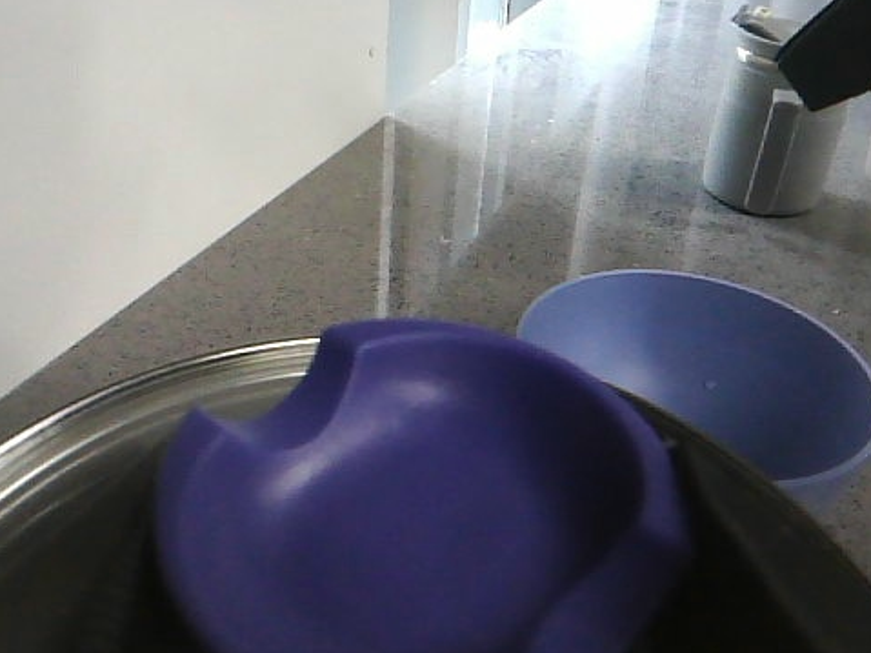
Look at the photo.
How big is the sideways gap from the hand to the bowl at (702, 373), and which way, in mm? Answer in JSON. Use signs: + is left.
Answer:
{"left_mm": -140}
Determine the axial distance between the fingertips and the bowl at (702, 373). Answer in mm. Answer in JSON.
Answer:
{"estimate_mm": 296}
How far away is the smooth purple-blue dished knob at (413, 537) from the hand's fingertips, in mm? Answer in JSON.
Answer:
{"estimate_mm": 14}
